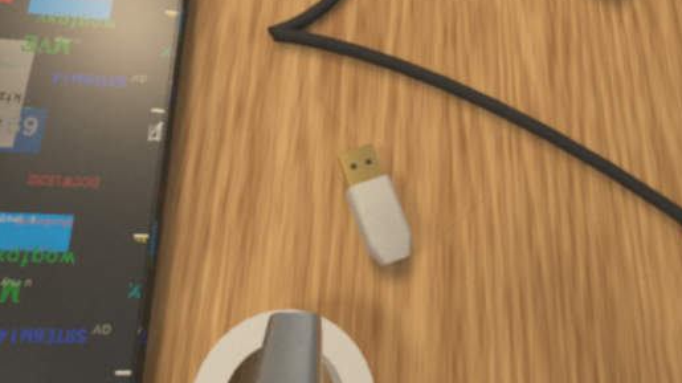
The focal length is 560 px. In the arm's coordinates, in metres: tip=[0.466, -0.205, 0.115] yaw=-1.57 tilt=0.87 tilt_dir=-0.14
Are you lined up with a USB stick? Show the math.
USB stick: at (375, 206)
Going straight down, the gripper lands at: (382, 349)
Error right in the picture ≈ -0.003 m
Error up in the picture ≈ 0.041 m
Picture right, in the arm's axes = (cos(yaw), sin(yaw)) = (cos(-1.57), sin(-1.57)) = (0.001, -1.000)
Picture up, in the arm's axes = (-sin(yaw), cos(yaw)) = (1.000, 0.001)
Move = error right × picture right + error up × picture up = -0.003 × (0.001, -1.000) + 0.041 × (1.000, 0.001) = (0.041, 0.003) m
Target = tip + move = (0.466, -0.205) + (0.041, 0.003) = (0.507, -0.202) m
Length of the move = √(0.041² + 0.003²) = 0.041 m
Lined up (within 0.02 m)? 0.041 ≥ 0.02, so no
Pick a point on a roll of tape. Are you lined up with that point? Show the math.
Roll of tape: at (246, 339)
Going straight down, the gripper lands at: (382, 349)
Error right in the picture ≈ -0.041 m
Error up in the picture ≈ 0.002 m
Picture right, in the arm's axes = (cos(yaw), sin(yaw)) = (cos(-1.57), sin(-1.57)) = (0.001, -1.000)
Picture up, in the arm's axes = (-sin(yaw), cos(yaw)) = (1.000, 0.001)
Move = error right × picture right + error up × picture up = -0.041 × (0.001, -1.000) + 0.002 × (1.000, 0.001) = (0.002, 0.041) m
Target = tip + move = (0.466, -0.205) + (0.002, 0.041) = (0.468, -0.164) m
Length of the move = √(0.002² + 0.041²) = 0.041 m
Lined up (within 0.02 m)? 0.041 ≥ 0.02, so no
